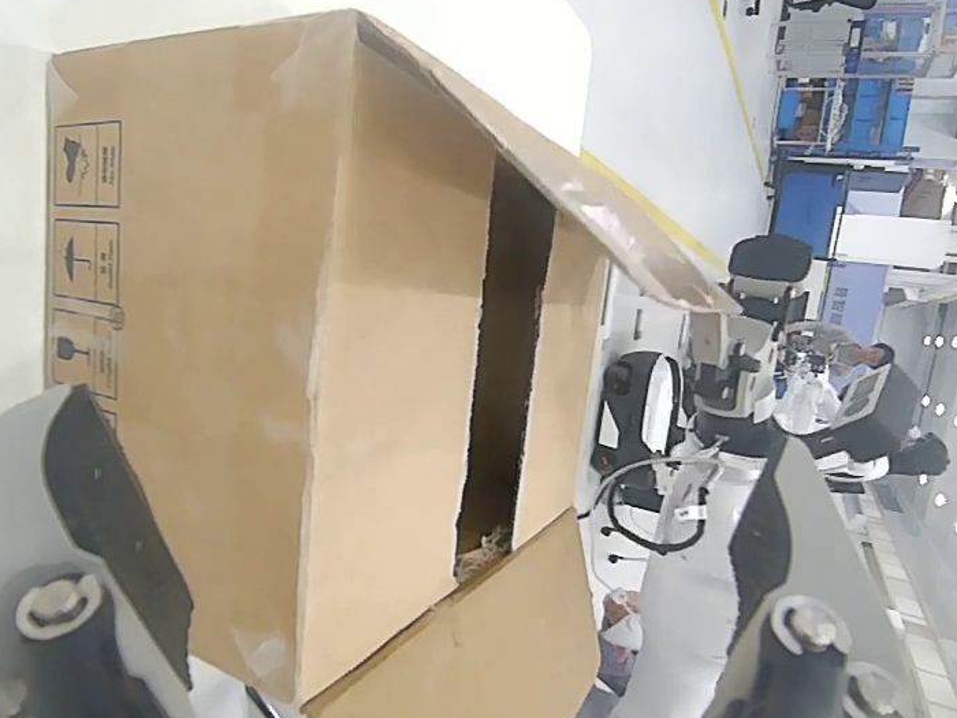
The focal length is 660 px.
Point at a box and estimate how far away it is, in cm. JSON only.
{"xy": [327, 285], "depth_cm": 21.0}
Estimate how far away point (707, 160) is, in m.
4.524
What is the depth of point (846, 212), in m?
6.962
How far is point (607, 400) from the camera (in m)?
3.304
